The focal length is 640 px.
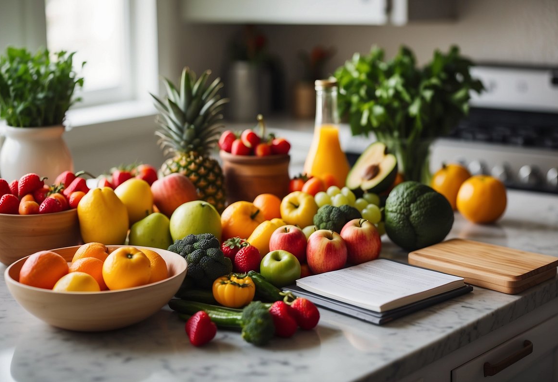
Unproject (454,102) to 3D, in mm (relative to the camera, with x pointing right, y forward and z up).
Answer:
(481, 1747, 243)

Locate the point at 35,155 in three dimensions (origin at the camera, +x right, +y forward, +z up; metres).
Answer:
(-0.60, 1.55, 0.09)

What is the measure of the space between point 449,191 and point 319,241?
642mm

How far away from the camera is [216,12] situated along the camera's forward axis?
128 inches

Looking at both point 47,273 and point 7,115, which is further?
point 7,115

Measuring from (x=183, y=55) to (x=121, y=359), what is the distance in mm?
2623

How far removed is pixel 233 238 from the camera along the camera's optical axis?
123 cm

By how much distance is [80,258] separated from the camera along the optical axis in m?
1.10

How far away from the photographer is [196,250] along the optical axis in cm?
114

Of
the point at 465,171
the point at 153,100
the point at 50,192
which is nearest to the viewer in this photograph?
the point at 50,192

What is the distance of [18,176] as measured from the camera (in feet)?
5.09

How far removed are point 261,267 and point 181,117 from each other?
58cm

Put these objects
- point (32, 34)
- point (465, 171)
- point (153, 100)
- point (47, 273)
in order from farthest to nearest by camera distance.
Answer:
point (153, 100), point (32, 34), point (465, 171), point (47, 273)

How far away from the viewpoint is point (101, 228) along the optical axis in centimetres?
129

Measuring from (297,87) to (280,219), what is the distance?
7.26 ft

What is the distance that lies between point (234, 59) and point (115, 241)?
2373 mm

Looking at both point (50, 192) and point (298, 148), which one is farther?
point (298, 148)

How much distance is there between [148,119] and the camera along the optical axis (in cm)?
309

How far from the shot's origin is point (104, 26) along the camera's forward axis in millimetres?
3100

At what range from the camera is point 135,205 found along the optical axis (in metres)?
1.39

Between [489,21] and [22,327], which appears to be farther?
[489,21]

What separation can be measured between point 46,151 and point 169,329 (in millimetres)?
736

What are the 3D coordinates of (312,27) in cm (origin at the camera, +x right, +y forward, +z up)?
(19, 368, 95)
